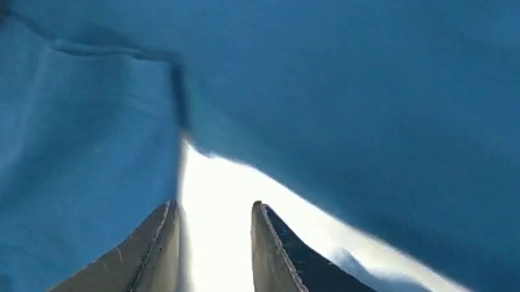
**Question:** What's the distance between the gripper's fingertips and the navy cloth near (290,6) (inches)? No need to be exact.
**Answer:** About 3 in.

